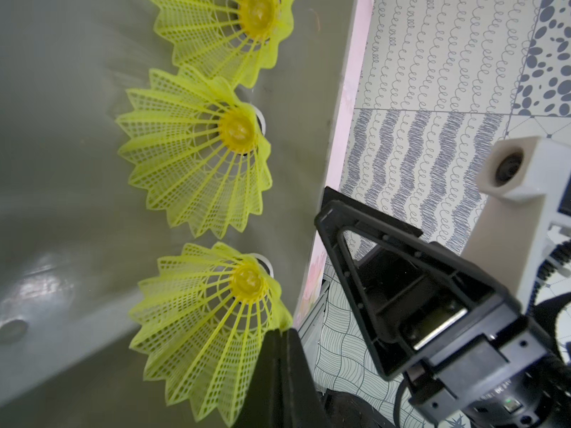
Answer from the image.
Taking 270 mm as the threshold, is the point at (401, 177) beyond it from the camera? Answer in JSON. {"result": true}
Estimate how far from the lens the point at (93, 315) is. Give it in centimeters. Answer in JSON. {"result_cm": 10}
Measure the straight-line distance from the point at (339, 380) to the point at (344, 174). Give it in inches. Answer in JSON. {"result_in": 19}
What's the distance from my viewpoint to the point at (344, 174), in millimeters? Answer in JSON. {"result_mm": 566}
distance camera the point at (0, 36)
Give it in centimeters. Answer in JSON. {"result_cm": 6}
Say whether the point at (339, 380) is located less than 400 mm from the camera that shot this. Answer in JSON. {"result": false}
